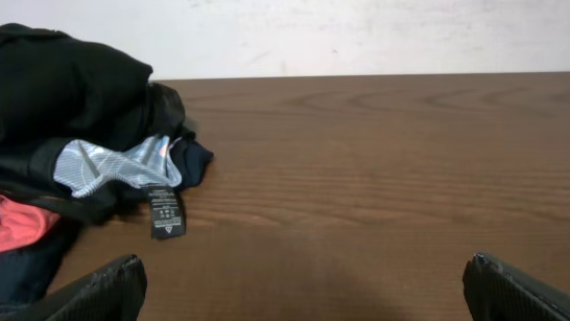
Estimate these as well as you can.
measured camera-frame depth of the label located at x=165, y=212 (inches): 12.2
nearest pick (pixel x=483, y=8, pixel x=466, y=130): pixel x=466, y=130
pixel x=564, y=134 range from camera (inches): 16.0
